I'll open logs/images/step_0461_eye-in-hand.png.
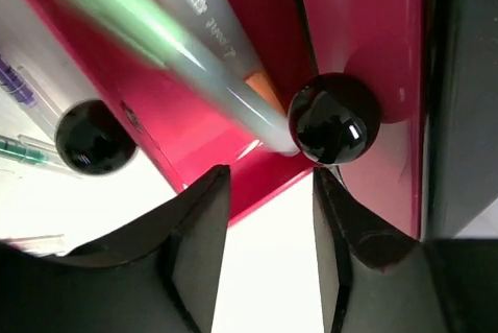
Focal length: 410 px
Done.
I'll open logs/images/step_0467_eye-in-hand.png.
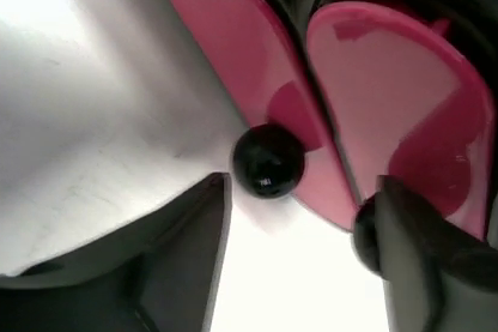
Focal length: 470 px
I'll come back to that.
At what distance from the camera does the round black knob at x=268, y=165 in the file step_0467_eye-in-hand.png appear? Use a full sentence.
From the lens, the round black knob at x=268, y=165 in the file step_0467_eye-in-hand.png is about 7.0 inches away.
